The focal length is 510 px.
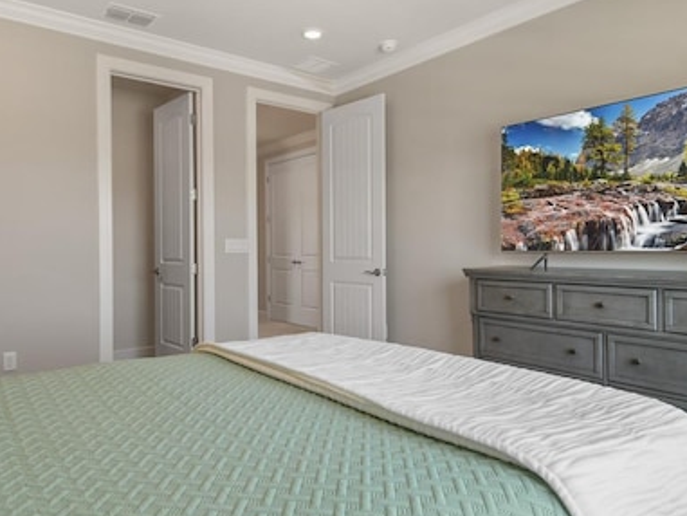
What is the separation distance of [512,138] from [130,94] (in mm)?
3529

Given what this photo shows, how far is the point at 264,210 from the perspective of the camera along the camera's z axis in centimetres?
730

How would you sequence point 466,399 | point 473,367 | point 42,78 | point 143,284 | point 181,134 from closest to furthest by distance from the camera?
point 466,399 → point 473,367 → point 42,78 → point 181,134 → point 143,284

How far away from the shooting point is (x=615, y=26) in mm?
2913

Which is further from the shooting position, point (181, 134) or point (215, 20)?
point (181, 134)

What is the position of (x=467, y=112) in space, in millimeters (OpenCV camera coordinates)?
(861, -1032, 3647)

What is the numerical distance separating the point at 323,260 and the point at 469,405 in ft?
11.0

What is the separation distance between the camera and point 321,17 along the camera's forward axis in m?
3.31

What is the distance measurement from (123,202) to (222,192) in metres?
1.38

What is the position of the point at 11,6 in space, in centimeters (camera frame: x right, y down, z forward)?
(-205, -155, 291)

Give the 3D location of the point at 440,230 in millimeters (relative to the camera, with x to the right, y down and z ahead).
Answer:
(697, -216, 3836)

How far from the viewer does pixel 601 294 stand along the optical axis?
259 cm

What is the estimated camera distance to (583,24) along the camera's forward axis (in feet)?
9.96

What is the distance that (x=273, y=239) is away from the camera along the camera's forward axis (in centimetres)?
719

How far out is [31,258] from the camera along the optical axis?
121 inches

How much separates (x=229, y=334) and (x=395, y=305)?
1.35 meters

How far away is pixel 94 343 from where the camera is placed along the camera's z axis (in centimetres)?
335

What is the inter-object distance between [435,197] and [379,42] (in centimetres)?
123

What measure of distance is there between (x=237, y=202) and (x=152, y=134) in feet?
4.91

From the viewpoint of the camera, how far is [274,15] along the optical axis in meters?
3.25

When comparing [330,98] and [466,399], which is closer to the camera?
[466,399]

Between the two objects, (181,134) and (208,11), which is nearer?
(208,11)

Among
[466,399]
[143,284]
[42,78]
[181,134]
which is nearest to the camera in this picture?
[466,399]
